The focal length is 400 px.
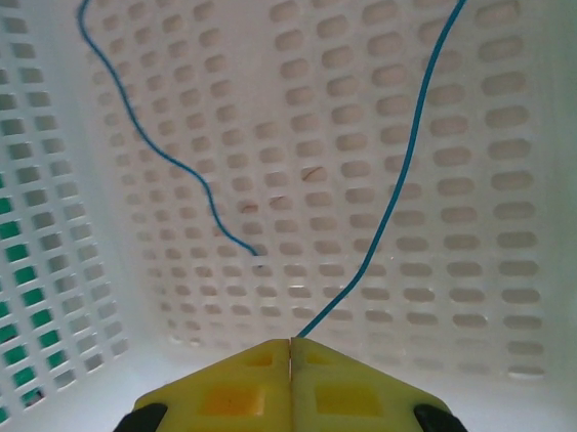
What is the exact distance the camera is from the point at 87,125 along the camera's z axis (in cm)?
18.5

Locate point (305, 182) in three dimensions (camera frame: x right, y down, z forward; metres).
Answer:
(0.006, -0.012, 0.150)

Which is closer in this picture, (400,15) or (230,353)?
(400,15)

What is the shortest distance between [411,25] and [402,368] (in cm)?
12.1

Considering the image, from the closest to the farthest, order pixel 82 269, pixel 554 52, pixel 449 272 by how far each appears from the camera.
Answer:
pixel 554 52
pixel 449 272
pixel 82 269

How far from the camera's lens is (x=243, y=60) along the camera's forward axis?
14.7cm

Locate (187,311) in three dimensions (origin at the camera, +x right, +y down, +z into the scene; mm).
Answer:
(-50, 47, 198)

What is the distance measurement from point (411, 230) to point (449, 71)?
5.2 centimetres

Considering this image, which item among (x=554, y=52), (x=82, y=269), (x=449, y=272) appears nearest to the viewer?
(x=554, y=52)

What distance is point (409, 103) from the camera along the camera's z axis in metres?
0.126

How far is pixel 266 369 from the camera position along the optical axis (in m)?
0.076

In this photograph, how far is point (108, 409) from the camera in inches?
7.57

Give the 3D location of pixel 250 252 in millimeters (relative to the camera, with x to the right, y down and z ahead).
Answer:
(-16, 15, 170)

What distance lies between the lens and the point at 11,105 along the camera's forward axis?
16.6 centimetres

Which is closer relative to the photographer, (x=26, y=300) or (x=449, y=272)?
(x=449, y=272)

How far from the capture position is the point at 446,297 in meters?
0.139

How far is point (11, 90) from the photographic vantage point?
0.166 m

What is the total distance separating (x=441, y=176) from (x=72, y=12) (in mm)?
168

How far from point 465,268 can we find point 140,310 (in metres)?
0.159

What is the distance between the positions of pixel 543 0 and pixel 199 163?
0.126 m

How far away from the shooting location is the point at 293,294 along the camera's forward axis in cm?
16.7

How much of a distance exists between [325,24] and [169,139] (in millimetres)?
81
